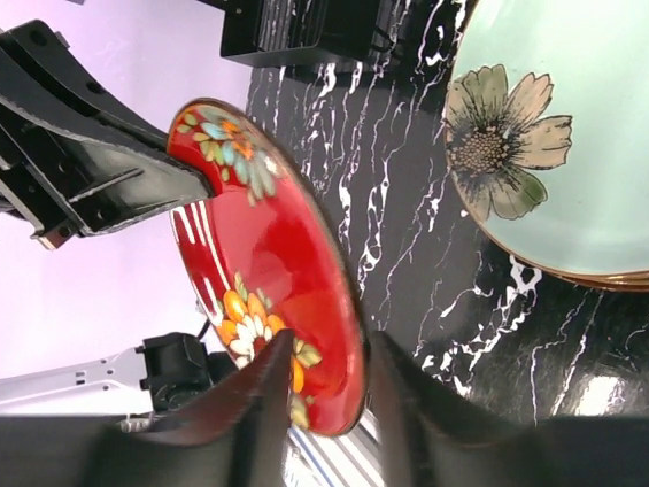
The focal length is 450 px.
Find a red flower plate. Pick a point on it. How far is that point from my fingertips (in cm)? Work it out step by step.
Where the fingertips would meet: at (331, 339), depth ~ 14.9 cm
Red flower plate: at (261, 257), depth ~ 21.8 cm
Ahead = object depth - fingertip depth = 21.8 - 14.9 = 6.9 cm
Right of the fingertips ~ -3.5 cm
Down from the fingertips ~ -3.0 cm
Distance = sqrt(ahead**2 + right**2 + down**2) = sqrt(6.9**2 + (-3.5)**2 + (-3.0)**2) = 8.3 cm
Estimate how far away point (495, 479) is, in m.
0.043
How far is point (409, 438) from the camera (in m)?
0.072
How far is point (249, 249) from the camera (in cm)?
22.4
